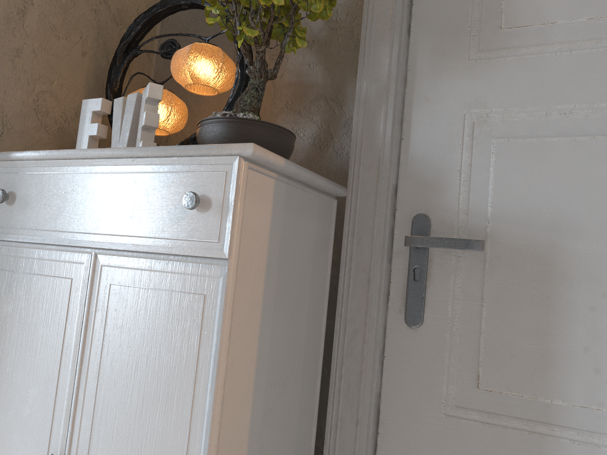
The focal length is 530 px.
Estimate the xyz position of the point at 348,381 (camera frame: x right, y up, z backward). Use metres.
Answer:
(0.04, -0.31, -1.06)

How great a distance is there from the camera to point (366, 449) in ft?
3.39

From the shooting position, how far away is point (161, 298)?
0.83m

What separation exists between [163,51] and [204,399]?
0.84 metres

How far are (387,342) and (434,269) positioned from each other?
18cm

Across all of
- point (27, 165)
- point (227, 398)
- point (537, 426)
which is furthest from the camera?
point (27, 165)

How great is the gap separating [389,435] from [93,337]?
1.92 feet

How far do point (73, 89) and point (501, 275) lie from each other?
3.49 feet

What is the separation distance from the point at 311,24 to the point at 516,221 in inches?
26.9

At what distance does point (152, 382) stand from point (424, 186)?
2.06 ft

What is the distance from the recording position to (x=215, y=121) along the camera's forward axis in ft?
3.11

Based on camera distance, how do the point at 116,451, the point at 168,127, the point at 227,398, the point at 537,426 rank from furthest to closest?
1. the point at 168,127
2. the point at 537,426
3. the point at 116,451
4. the point at 227,398

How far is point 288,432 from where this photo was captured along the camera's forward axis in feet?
3.12

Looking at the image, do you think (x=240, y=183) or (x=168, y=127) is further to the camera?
(x=168, y=127)

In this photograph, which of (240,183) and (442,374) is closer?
(240,183)

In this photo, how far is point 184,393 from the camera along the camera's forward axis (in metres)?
0.79

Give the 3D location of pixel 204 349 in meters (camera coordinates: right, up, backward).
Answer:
(-0.18, -0.18, -0.78)

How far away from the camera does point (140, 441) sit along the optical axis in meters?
0.81

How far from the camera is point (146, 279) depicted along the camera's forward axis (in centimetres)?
85

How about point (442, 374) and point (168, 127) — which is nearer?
point (442, 374)

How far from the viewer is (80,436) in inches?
34.3

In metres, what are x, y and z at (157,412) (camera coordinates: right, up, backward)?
(-0.26, -0.29, -0.81)

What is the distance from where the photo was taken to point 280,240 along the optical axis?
2.95 feet
